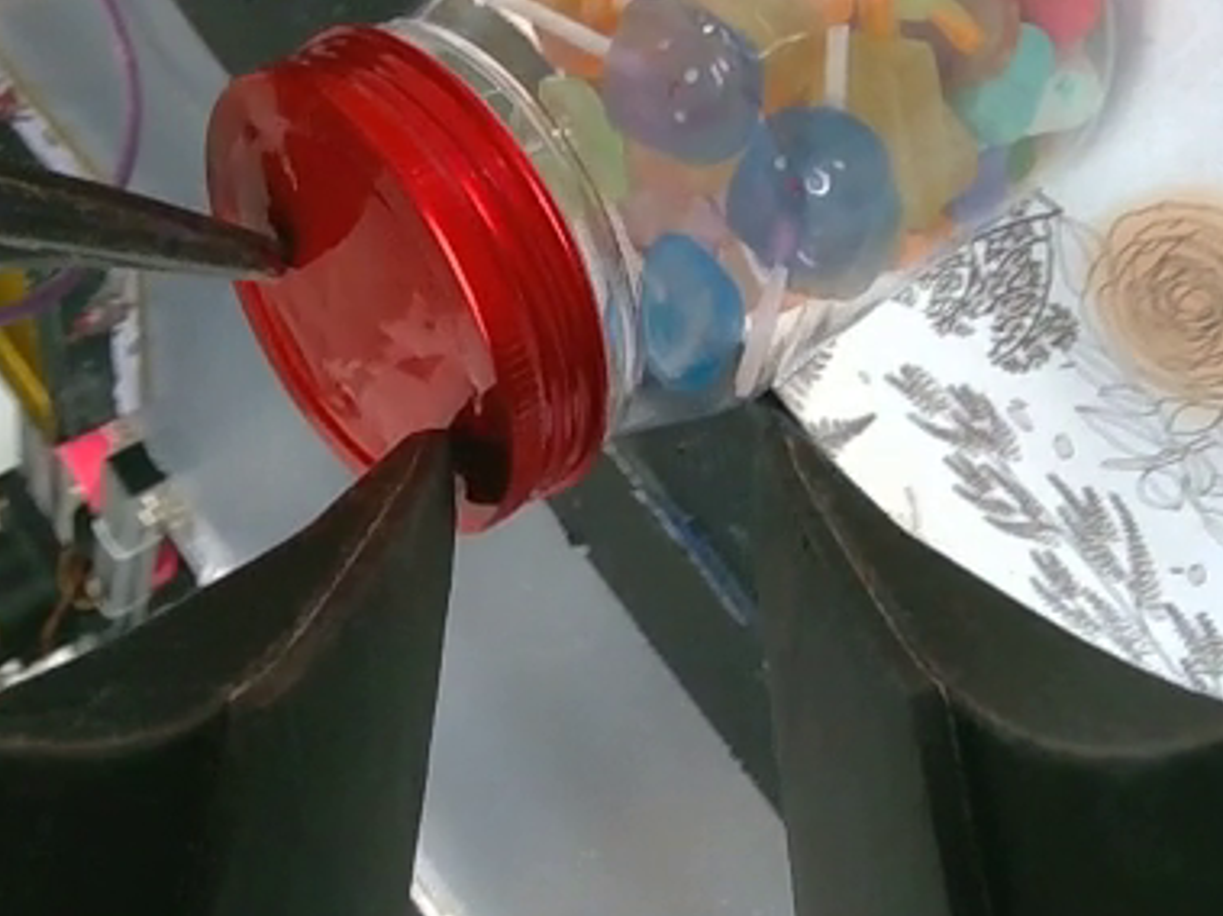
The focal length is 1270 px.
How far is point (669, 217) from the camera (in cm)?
14.9
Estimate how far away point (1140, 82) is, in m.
0.212
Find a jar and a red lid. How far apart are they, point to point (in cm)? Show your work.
Jar: pixel (714, 101), depth ≈ 15.6 cm
Red lid: pixel (434, 304), depth ≈ 13.9 cm
Difference in the image plane ≈ 4.0 cm
Depth difference = 15.6 - 13.9 = 1.7 cm
Distance = √(difference in the image plane² + depth difference²) = √(4.0² + 1.7²) = 4.3 cm
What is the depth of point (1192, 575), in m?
0.248
